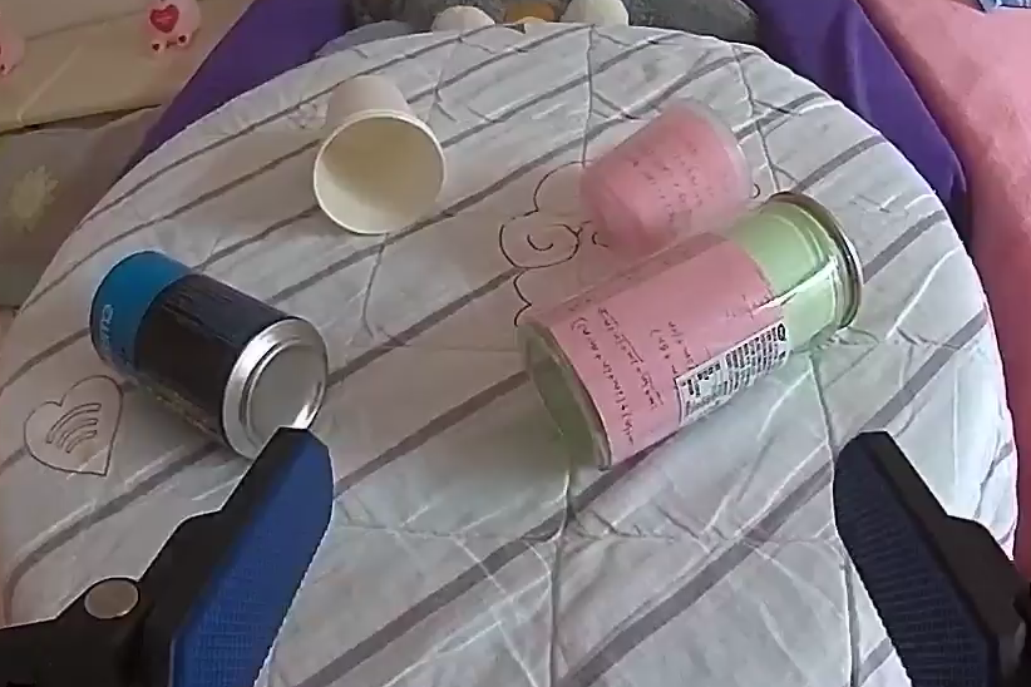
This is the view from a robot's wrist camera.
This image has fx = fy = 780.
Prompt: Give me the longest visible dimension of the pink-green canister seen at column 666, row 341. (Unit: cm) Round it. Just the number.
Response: 14

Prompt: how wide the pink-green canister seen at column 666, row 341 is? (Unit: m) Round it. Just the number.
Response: 0.06

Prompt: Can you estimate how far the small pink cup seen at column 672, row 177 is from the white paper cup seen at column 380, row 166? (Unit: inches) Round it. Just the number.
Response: 7

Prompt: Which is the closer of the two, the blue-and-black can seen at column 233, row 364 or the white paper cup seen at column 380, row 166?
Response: blue-and-black can

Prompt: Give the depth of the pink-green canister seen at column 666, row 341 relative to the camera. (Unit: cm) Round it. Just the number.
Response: 28

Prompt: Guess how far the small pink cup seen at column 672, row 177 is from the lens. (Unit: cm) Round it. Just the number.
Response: 37

